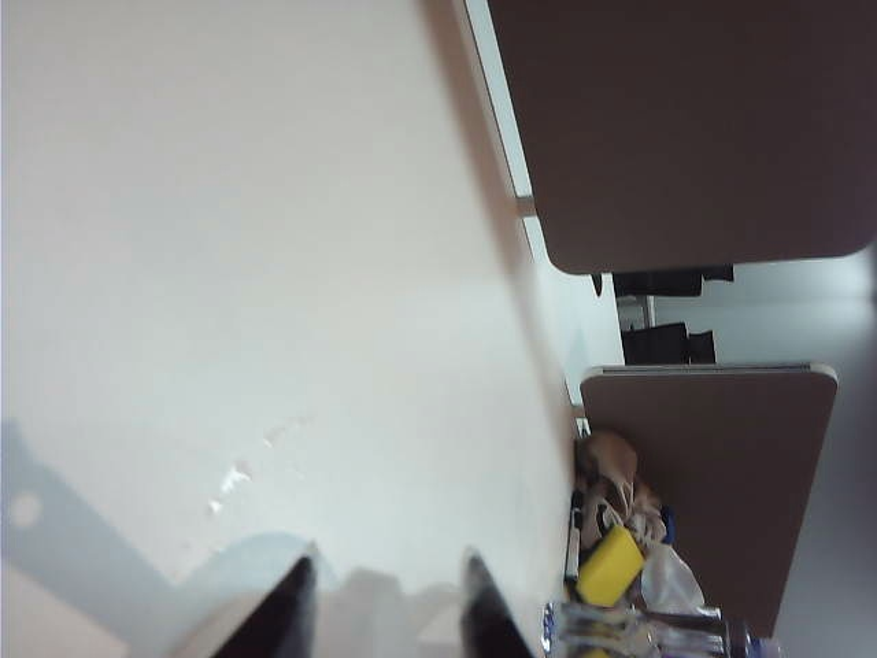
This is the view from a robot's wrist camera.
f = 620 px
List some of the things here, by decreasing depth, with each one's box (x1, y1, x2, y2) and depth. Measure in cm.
- dark brown panel: [581, 366, 836, 635]; 94.0 cm
- clear plastic bag: [641, 544, 704, 614]; 88.7 cm
- yellow sponge: [577, 525, 644, 606]; 83.4 cm
- clear plastic bottle: [543, 602, 778, 658]; 68.8 cm
- dark brown panel: [489, 0, 877, 273]; 55.1 cm

